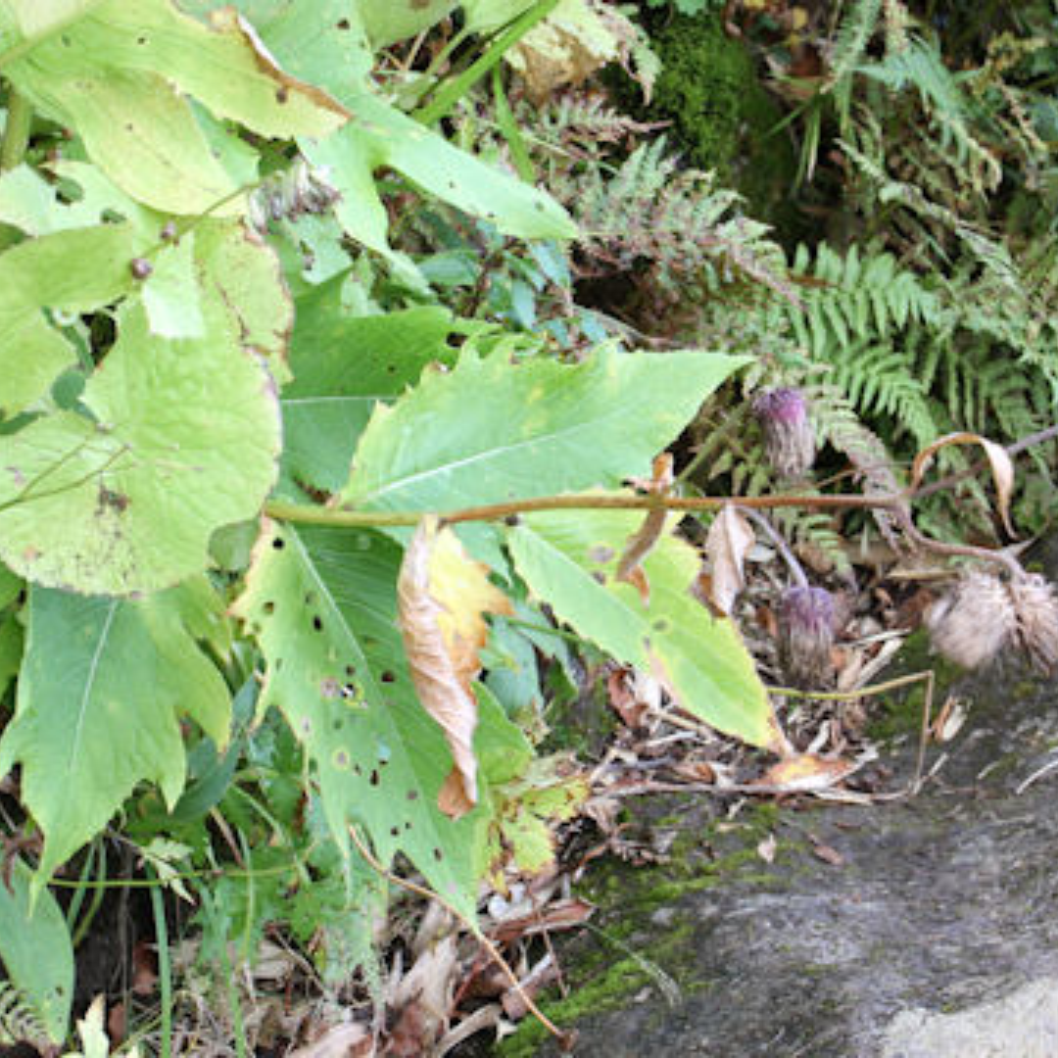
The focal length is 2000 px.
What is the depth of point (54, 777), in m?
0.89
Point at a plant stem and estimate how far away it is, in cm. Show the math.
Position in the image: (553, 506)
Opposite edges: (265, 512), (900, 501)
Span in the image = √((900 − 265)² + (512 − 501)²) = 635 px
Real span ≈ 28.4 cm
Distance = focal length × real span ÷ span in the image = 2000 × 28.4 ÷ 635 = 89.4 cm
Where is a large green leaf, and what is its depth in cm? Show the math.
Position in the image: (527, 427)
Opposite edges: (354, 468), (742, 362)
Span in the image = √((742 − 354)² + (468 − 362)²) = 402 px
Real span ≈ 18.5 cm
Distance = focal length × real span ÷ span in the image = 2000 × 18.5 ÷ 402 = 92.0 cm
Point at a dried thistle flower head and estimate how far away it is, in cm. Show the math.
Position in the image: (806, 636)
Opposite edges: (803, 689), (809, 586)
Span in the image = √((809 − 803)² + (689 − 586)²) = 103 px
Real span ≈ 5.6 cm
Distance = focal length × real span ÷ span in the image = 2000 × 5.6 ÷ 103 = 108.7 cm
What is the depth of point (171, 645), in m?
0.92
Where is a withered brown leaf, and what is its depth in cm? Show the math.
Position in the image: (448, 645)
Opposite edges: (433, 518), (459, 815)
Span in the image = √((459 − 433)² + (815 − 518)²) = 298 px
Real span ≈ 12.4 cm
Distance = focal length × real span ÷ span in the image = 2000 × 12.4 ÷ 298 = 83.2 cm
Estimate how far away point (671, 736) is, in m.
1.53
